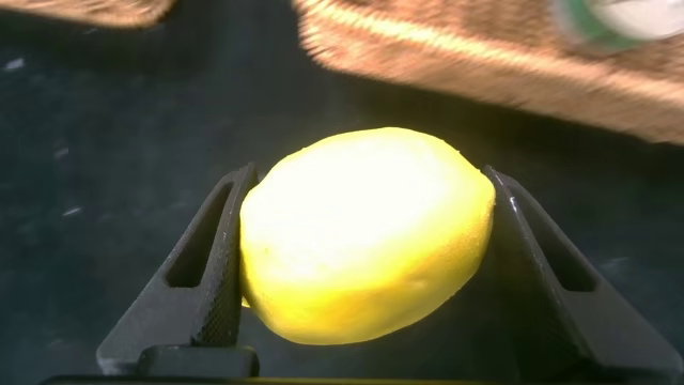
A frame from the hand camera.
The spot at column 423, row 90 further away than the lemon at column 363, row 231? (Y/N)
Y.
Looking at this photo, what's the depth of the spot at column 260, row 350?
21.9 cm.
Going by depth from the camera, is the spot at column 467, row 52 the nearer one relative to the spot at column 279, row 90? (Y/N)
Y.
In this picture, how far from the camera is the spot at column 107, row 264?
21.5 cm.
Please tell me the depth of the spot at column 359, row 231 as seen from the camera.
8.7 cm.
